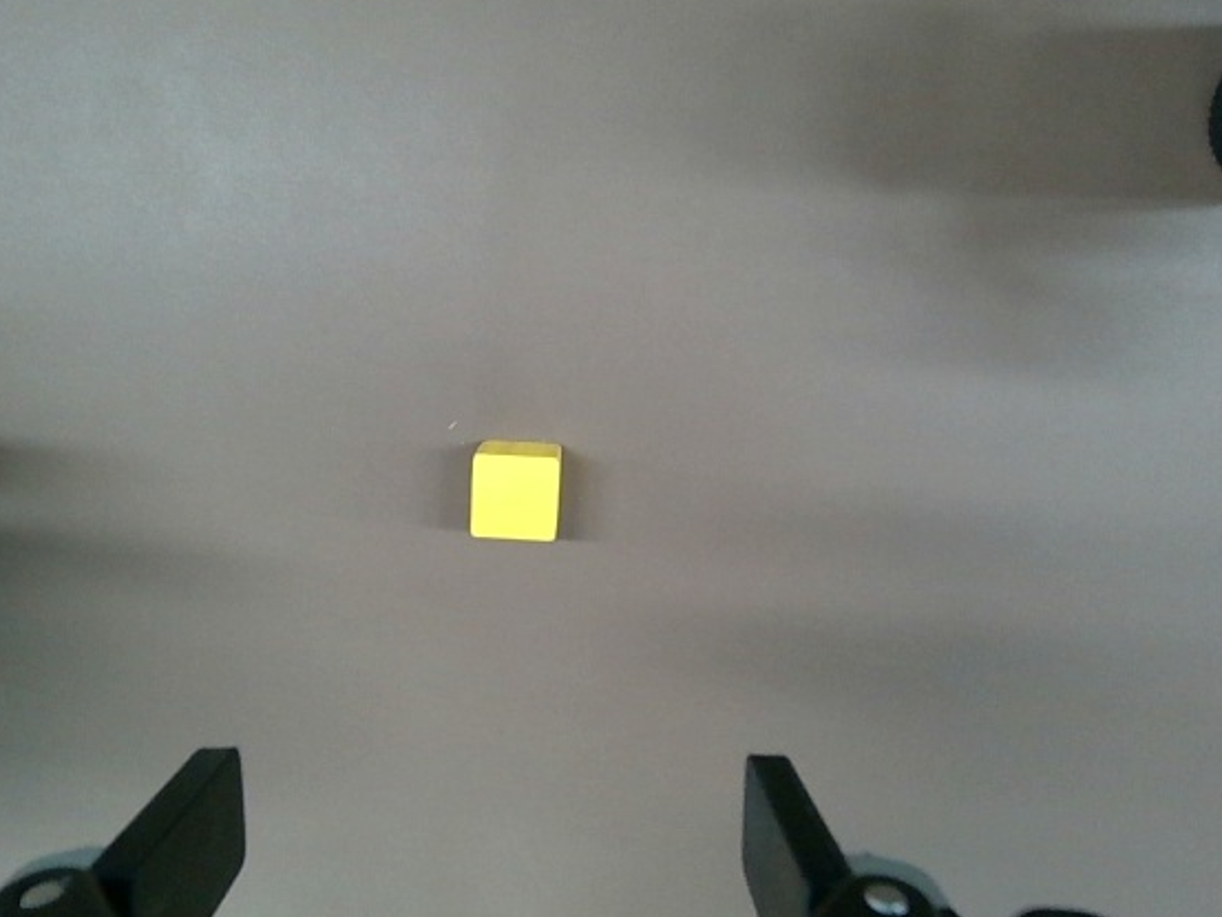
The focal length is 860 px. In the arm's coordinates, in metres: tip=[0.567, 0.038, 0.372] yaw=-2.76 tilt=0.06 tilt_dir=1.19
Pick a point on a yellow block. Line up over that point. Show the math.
Yellow block: pixel (515, 491)
Spot straight below the gripper: (558, 478)
Error right in the image: about -0.025 m
Error up in the image: about -0.007 m
Image right, in the arm's axes = (cos(yaw), sin(yaw)) = (cos(-2.76), sin(-2.76)) = (-0.928, -0.372)
Image up, in the arm's axes = (-sin(yaw), cos(yaw)) = (0.372, -0.928)
Move = error right * image right + error up * image up = -0.025 * (-0.928, -0.372) + (-0.007) * (0.372, -0.928) = (0.021, 0.016) m
Target = tip + move = (0.567, 0.038) + (0.021, 0.016) = (0.588, 0.054) m
Distance to move = sqrt(0.021^2 + 0.016^2) = 0.026 m
Already lined up (within 0.02 m)? 0.026 >= 0.02, so no
